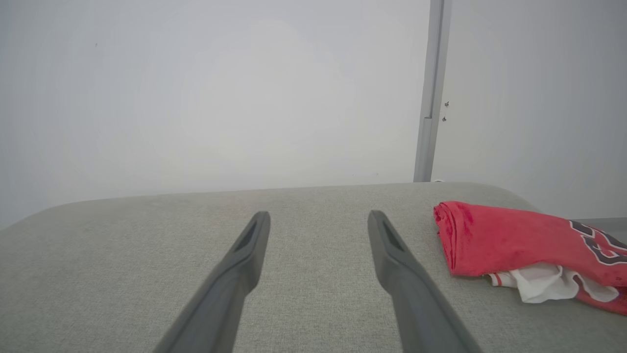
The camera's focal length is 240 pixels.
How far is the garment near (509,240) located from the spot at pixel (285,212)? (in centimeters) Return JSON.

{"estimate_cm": 29}

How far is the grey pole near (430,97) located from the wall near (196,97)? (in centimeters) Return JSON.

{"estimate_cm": 60}

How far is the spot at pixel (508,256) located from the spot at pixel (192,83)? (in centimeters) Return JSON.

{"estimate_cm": 69}

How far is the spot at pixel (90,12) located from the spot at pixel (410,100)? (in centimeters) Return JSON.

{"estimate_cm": 79}

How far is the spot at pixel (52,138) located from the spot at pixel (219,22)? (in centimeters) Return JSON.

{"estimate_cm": 60}

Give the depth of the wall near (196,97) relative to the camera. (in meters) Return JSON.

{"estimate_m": 0.61}

